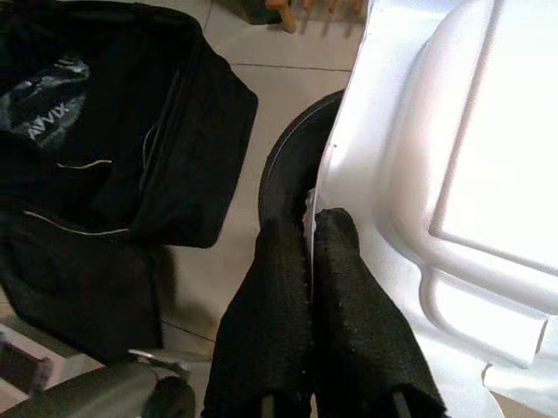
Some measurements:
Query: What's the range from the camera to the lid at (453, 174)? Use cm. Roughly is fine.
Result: Close to 9 centimetres.
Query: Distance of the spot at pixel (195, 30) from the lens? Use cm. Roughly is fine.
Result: Estimated at 46 centimetres.
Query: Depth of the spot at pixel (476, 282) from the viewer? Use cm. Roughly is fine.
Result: 9 centimetres.
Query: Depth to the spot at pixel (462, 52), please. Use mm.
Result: Around 102 millimetres.
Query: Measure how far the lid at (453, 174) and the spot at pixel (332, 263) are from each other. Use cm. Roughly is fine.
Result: That's roughly 5 centimetres.
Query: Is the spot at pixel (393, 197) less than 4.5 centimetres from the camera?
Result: no
